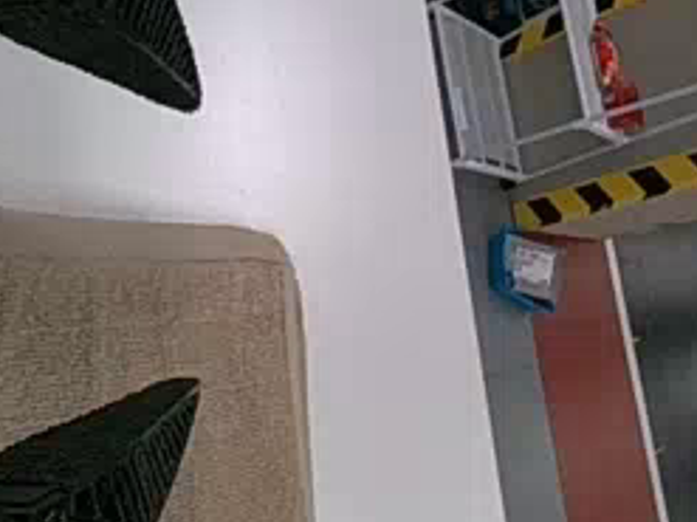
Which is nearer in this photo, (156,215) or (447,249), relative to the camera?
(156,215)

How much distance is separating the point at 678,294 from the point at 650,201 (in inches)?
71.93

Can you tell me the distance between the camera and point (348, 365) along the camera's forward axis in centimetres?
33.1

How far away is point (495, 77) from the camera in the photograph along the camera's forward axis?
212.8cm

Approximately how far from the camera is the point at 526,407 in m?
1.979

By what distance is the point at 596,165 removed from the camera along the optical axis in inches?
74.79

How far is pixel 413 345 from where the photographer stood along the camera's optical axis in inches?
14.52

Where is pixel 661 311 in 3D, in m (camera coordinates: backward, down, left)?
(-3.184, 0.284, -1.730)

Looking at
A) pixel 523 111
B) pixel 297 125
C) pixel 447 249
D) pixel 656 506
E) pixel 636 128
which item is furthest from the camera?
pixel 656 506

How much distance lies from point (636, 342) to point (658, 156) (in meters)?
1.381

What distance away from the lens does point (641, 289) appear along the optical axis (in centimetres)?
304.6

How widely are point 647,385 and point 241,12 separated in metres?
3.017

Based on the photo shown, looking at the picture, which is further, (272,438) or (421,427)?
(421,427)

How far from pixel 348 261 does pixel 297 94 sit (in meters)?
0.097

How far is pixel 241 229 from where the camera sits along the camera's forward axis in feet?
0.982

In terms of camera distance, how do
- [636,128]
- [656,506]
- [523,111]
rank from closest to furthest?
[636,128], [523,111], [656,506]

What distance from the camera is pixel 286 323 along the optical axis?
306mm

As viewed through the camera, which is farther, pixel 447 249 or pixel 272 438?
pixel 447 249

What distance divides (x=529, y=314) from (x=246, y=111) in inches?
76.96

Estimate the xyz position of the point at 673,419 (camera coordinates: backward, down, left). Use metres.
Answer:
(-2.981, 0.823, -1.677)

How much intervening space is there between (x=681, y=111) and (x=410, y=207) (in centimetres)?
166.7

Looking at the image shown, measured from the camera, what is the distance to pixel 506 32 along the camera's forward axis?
222.6 centimetres

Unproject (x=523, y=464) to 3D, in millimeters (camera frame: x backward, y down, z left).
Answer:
(-1905, 648, -559)
